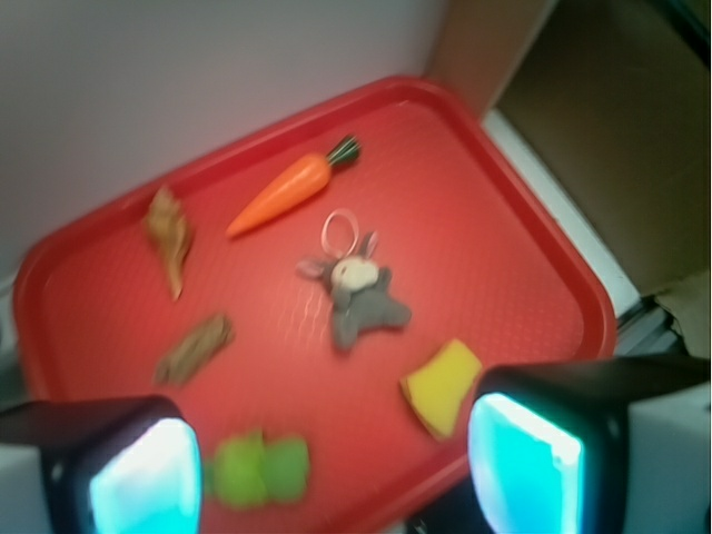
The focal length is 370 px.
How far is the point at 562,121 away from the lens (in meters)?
0.29

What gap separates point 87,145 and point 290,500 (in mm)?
269

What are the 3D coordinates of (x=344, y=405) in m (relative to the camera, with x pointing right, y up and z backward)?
(0.004, -0.095, -0.261)

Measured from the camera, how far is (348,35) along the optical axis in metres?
0.27

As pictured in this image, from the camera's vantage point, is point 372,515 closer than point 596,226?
Yes

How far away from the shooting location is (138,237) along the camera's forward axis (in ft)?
0.94

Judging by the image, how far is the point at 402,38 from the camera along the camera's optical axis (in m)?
0.29

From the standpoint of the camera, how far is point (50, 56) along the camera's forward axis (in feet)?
0.59

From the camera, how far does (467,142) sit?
1.043 feet

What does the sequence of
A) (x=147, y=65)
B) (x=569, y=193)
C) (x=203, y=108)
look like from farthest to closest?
(x=569, y=193), (x=203, y=108), (x=147, y=65)

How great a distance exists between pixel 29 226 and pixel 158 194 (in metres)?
0.10

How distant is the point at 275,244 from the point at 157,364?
0.12 metres

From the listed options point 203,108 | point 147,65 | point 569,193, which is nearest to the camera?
point 147,65

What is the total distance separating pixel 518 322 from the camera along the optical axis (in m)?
0.28

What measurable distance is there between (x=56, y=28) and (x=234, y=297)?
0.635 ft

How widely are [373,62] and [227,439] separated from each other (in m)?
0.32

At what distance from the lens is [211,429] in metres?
0.25

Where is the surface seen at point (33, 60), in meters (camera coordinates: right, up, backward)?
(-0.164, 0.114, -0.177)

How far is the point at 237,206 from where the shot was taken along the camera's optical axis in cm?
29.7

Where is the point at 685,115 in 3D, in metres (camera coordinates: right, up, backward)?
(0.226, 0.102, -0.210)

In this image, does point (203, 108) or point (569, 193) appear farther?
point (569, 193)

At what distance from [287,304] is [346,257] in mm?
58

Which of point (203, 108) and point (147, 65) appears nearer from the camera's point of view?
point (147, 65)
